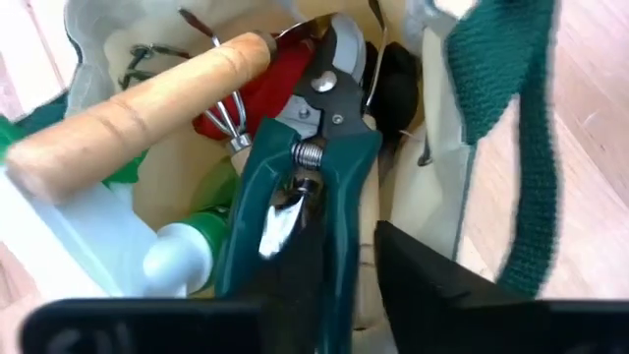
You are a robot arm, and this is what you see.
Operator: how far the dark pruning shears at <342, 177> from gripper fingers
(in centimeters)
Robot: 2 centimeters
